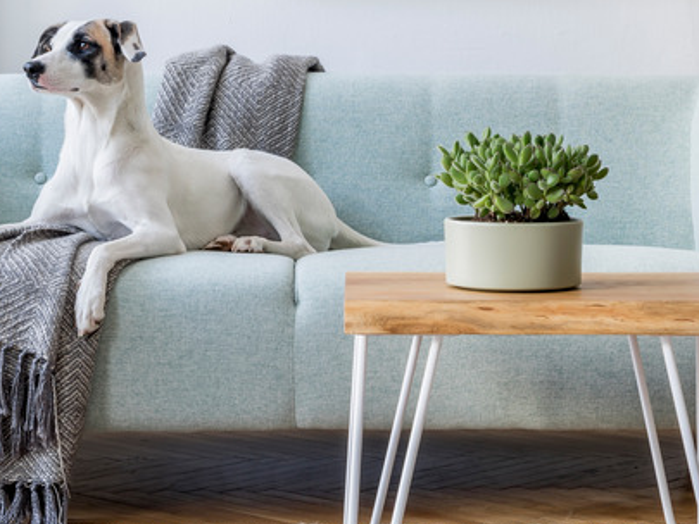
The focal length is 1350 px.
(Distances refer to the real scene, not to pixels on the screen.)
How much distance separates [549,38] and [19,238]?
5.91 feet

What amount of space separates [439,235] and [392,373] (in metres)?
0.78

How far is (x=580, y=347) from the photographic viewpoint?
2277mm

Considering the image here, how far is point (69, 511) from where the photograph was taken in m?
2.35

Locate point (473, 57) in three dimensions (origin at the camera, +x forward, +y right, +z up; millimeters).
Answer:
(3680, 332, 550)

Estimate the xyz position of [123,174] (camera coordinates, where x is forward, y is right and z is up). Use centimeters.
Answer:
(257, -43, 17)

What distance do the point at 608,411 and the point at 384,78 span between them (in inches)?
41.3

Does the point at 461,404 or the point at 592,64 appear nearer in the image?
the point at 461,404

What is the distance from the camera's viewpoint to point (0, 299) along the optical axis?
86.2 inches

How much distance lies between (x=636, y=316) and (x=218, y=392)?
842 mm

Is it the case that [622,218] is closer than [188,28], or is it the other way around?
[622,218]

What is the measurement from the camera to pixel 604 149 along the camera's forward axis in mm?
2970

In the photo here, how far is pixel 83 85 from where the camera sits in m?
2.48

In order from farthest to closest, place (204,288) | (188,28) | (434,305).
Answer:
1. (188,28)
2. (204,288)
3. (434,305)

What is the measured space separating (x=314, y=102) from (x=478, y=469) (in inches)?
34.6

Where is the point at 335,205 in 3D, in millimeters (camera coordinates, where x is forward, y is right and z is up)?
(2977, -31, 123)

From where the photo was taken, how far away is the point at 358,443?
1654 mm

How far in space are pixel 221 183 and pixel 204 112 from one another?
10.4 inches

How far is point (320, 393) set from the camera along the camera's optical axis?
225 centimetres

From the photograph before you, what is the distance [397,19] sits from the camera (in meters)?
3.66

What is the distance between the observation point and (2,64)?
3697mm

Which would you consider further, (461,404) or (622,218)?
(622,218)

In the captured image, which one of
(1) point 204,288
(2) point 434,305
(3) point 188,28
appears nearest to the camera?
(2) point 434,305
